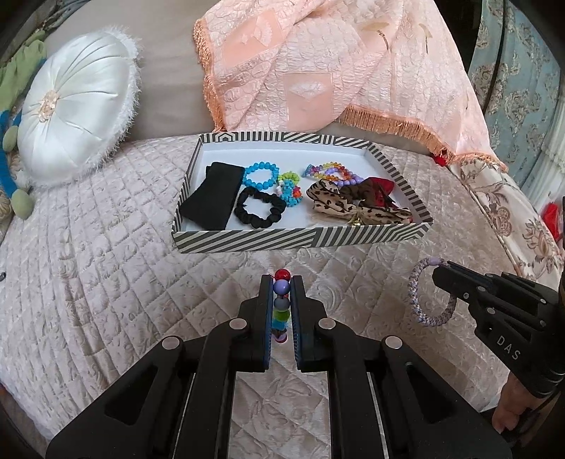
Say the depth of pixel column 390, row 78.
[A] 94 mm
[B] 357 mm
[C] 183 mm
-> B
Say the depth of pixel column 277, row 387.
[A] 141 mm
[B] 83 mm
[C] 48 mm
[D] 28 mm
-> A
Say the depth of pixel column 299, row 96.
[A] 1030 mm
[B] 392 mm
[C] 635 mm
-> B
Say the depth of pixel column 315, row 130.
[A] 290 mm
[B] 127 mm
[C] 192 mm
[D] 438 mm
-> D
